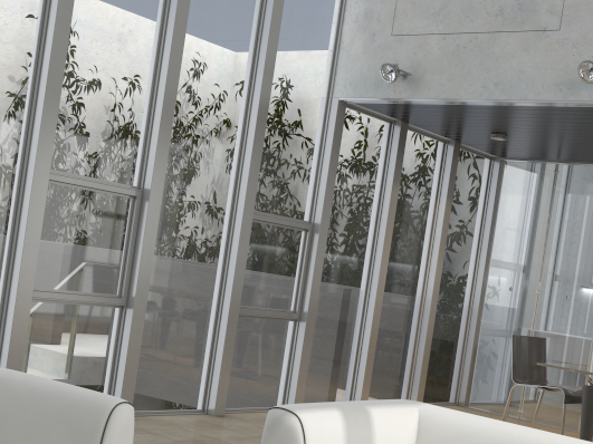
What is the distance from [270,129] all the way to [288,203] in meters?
0.64

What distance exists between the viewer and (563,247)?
986 centimetres

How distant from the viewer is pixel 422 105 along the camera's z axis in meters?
8.14

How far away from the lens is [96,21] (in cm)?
679

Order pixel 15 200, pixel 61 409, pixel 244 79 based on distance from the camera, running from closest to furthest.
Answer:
pixel 61 409, pixel 15 200, pixel 244 79

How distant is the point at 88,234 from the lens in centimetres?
686

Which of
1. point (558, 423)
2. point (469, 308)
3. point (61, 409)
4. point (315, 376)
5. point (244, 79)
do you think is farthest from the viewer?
point (469, 308)

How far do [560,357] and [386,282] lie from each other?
6.54 ft

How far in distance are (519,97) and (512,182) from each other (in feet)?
10.5

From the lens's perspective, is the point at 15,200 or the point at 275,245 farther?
the point at 275,245

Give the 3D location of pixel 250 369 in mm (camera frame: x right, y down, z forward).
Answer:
(-372, 1207, 8097)

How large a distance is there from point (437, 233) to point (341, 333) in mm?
1604

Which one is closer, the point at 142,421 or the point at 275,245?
the point at 142,421

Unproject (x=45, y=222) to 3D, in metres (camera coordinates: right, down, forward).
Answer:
(-1.61, 0.01, 6.61)

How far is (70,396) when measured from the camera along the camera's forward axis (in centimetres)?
350

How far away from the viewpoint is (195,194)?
753 centimetres

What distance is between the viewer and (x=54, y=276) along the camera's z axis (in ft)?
21.9

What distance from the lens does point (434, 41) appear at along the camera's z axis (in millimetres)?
7876

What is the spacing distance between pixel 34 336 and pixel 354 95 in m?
3.33

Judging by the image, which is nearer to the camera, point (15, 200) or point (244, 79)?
point (15, 200)

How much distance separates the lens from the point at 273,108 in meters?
8.06

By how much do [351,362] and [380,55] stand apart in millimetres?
2791

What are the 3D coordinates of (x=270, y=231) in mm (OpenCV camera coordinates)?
(-204, 80, 8145)
